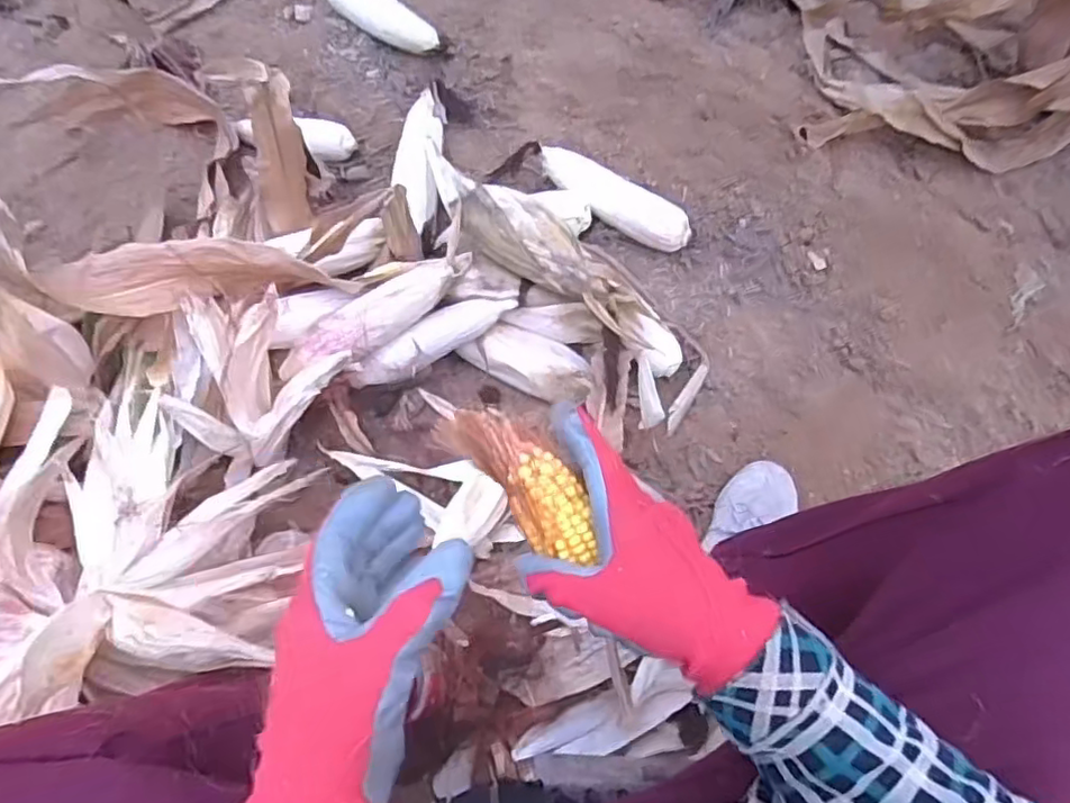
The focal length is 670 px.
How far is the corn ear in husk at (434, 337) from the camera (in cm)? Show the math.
Edges: (354, 385), (499, 299)
Physical span ≈ 19.4 cm
Apparent span = sqrt((499 - 354)^2 + (385 - 299)^2) = 169 px
Distance from the camera = focal length * physical span / apparent span = 670 * 19.4 / 169 = 76.9 cm
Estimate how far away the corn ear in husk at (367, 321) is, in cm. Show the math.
Edges: (279, 376), (455, 270)
Physical span ≈ 22.8 cm
Apparent span = sqrt((455 - 279)^2 + (376 - 270)^2) = 205 px
Distance from the camera = focal length * physical span / apparent span = 670 * 22.8 / 205 = 74.5 cm
